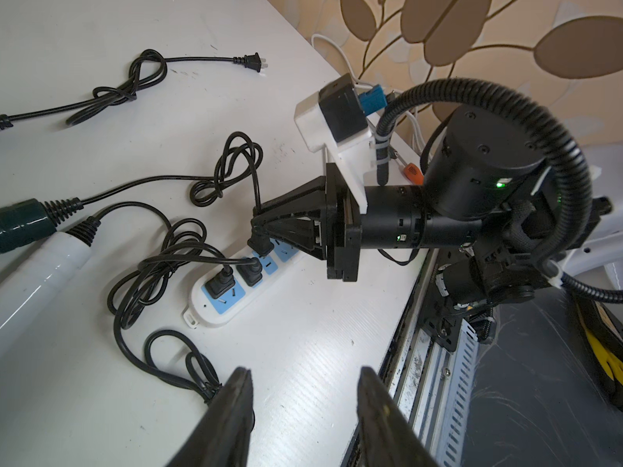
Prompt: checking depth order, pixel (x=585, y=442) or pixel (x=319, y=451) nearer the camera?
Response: Pixel (x=319, y=451).

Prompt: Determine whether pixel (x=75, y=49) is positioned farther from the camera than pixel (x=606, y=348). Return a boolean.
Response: False

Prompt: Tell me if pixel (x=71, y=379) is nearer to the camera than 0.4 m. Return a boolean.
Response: True

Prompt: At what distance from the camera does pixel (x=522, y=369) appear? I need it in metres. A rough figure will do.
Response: 0.46 m.

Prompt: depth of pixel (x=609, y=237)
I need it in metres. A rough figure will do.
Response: 0.21 m.

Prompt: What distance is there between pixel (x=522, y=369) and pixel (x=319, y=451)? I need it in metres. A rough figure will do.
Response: 0.40 m.

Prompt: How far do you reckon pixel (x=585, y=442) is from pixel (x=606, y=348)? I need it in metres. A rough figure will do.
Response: 0.21 m.

